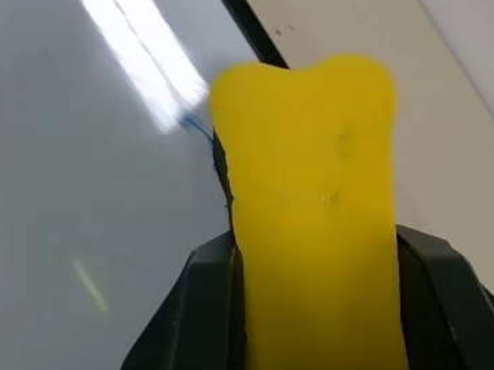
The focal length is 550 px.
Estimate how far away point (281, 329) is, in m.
0.083
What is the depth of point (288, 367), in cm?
8.2
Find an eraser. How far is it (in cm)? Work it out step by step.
Position in the image: (310, 146)
Edge pixels: (244, 267), (395, 254)
Size in the image = √((395 - 244)² + (267 - 254)²) = 152 px
Real size ≈ 2.4 cm
Depth = focal length · real size / size in the image = 550 · 2.4 / 152 = 8.7 cm
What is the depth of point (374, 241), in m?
0.087
